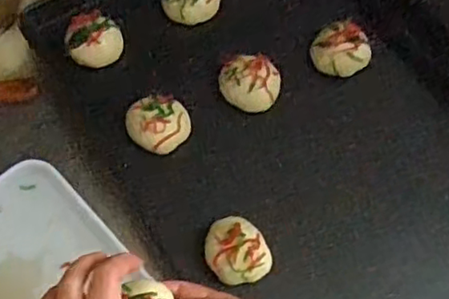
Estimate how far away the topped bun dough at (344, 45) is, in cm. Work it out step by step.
Endpoints: (309, 49), (371, 49)
Actual span ≈ 7.3 cm
Span in the image = 371 − 309 = 62 px
Focal length ≈ 630 px
Depth = focal length × actual span / span in the image = 630 × 7.3 / 62 = 74.2 cm
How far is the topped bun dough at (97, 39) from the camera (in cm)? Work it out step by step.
Endpoints: (63, 40), (123, 40)
Actual span ≈ 7.1 cm
Span in the image = 123 − 63 = 60 px
Depth = focal length × actual span / span in the image = 630 × 7.1 / 60 = 74.5 cm
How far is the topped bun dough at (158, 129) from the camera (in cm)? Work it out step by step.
Endpoints: (124, 125), (191, 125)
Actual span ≈ 7.4 cm
Span in the image = 191 − 124 = 67 px
Depth = focal length × actual span / span in the image = 630 × 7.4 / 67 = 69.6 cm
